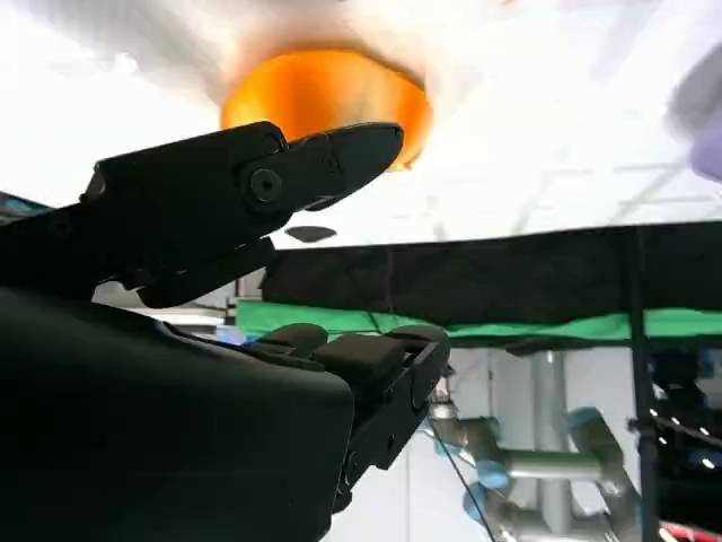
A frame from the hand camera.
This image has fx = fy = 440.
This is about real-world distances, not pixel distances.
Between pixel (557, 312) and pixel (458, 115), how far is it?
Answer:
68.2 centimetres or so.
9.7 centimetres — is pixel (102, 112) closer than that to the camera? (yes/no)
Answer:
no
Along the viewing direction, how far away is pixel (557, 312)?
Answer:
Close to 82.7 centimetres.
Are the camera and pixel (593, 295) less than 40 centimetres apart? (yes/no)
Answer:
no
